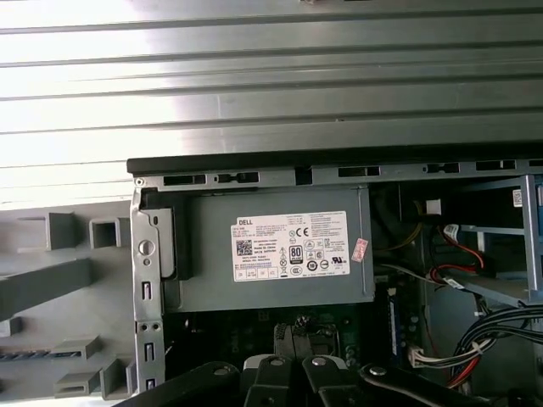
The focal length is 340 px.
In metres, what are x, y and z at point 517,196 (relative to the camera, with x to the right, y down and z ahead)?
(0.176, -0.008, 0.237)

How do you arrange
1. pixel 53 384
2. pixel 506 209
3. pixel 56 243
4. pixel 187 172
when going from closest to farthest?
pixel 187 172, pixel 506 209, pixel 56 243, pixel 53 384

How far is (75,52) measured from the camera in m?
0.382

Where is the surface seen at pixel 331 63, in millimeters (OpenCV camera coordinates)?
(71, -168, 387)

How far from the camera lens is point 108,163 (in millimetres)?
379

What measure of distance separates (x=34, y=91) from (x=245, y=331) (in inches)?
14.20

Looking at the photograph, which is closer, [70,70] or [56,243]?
[56,243]

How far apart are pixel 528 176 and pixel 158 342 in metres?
0.263

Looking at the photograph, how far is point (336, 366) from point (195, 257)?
0.134 m

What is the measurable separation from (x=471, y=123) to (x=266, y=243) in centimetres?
31.3

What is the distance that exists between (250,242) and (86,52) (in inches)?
12.76

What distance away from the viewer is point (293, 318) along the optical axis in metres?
0.363

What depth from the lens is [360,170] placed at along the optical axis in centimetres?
21.7

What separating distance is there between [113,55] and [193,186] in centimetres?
26.8

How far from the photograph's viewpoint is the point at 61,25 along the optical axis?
382mm

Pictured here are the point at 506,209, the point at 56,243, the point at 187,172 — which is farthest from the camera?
the point at 56,243

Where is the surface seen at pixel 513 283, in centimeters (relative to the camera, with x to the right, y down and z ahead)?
(19.2, 6.0, 26.2)

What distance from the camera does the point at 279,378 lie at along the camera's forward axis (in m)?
0.097

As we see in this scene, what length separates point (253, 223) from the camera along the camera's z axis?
223mm

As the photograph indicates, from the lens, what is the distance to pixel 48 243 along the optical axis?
33.2 centimetres

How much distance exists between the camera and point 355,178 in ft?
0.710

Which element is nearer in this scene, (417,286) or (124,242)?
(124,242)
